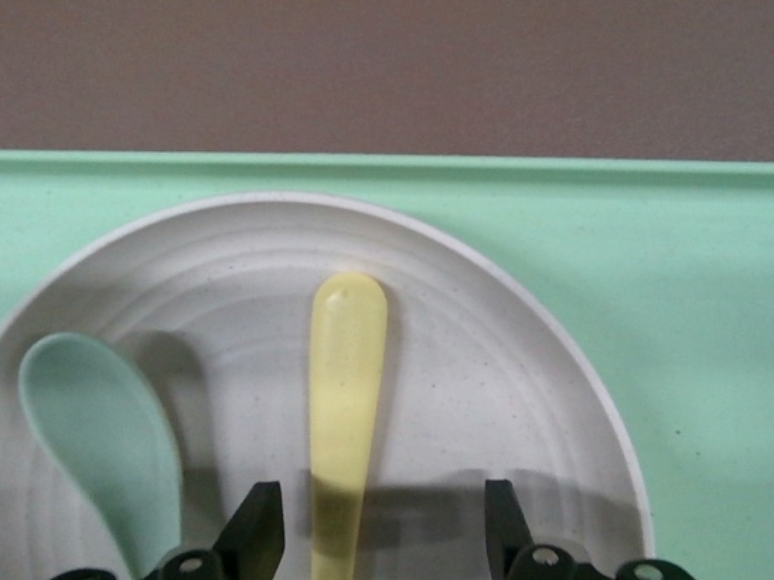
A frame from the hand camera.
Question: If you covered the half of the photo that doesn't show the part of the tray at (706, 283), which half would stay visible, right or left?
Answer: right

Question: If I push the plate at (200, 289) from its right side, will it move toward the centre or away from the centre of the photo?
Answer: away from the centre

